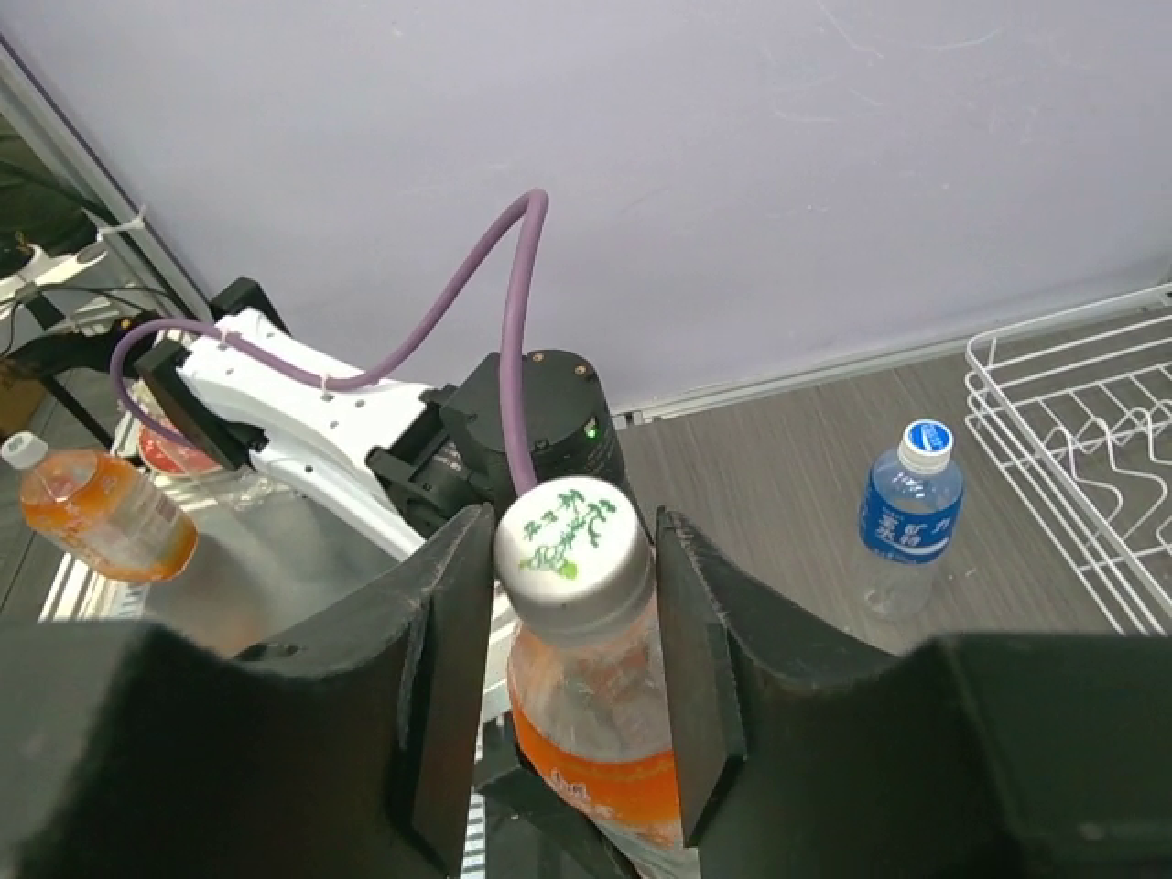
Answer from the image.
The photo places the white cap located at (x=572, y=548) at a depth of 13.7 centimetres.
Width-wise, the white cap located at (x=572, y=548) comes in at 2.8 centimetres.
